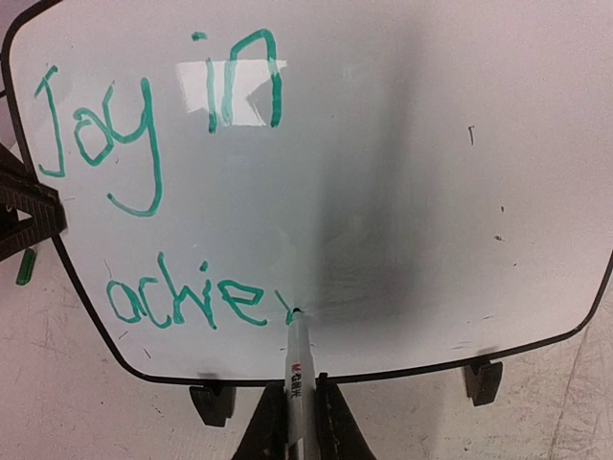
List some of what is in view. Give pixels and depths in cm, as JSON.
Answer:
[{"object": "marker", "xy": [299, 369], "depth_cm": 10.0}, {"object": "whiteboard", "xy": [431, 144], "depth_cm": 11.1}]

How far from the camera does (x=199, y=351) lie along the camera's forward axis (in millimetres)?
165

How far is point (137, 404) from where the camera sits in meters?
0.192

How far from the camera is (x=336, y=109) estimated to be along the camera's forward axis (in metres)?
0.107

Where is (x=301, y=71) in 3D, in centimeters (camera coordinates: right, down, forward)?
(0.1, -5.4, 10.2)

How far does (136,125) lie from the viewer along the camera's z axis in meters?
0.110

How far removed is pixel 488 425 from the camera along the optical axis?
0.156 m

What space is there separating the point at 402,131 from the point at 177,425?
214mm

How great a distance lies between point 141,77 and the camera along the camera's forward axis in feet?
0.333

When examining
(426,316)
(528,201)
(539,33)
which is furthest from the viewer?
(426,316)

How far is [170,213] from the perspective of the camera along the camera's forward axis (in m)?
0.128

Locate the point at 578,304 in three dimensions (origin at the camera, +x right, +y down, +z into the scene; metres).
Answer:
(0.167, 0.043, 0.145)

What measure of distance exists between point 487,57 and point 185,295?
0.162 metres

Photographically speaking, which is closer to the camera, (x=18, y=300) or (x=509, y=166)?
(x=509, y=166)

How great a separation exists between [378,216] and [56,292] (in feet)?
0.970

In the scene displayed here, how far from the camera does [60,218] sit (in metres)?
0.127

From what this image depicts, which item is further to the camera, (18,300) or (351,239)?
(18,300)

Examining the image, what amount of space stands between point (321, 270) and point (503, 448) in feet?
0.542
